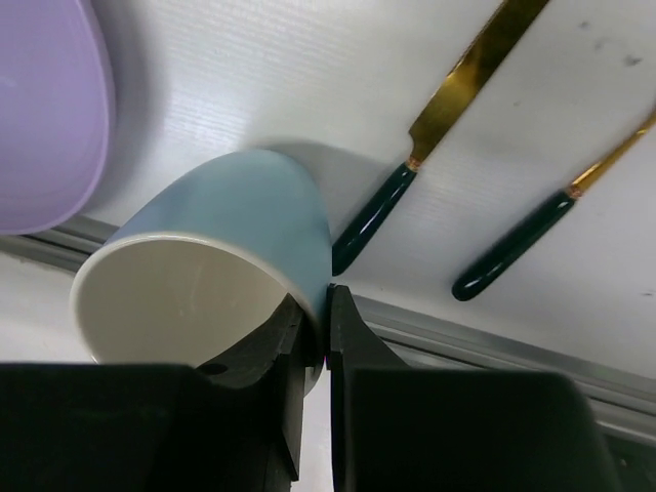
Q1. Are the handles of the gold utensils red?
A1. No, the handles are dark green.

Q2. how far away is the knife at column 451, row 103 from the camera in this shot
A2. 7.3 inches.

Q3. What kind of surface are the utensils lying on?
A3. They are lying on a white, slightly marked flat surface.

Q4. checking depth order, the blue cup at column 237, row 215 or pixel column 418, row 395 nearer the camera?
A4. Pixel column 418, row 395.

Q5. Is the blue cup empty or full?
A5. The blue cup looks empty.

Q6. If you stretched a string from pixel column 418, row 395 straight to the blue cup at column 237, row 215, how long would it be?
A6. 4.0 inches.

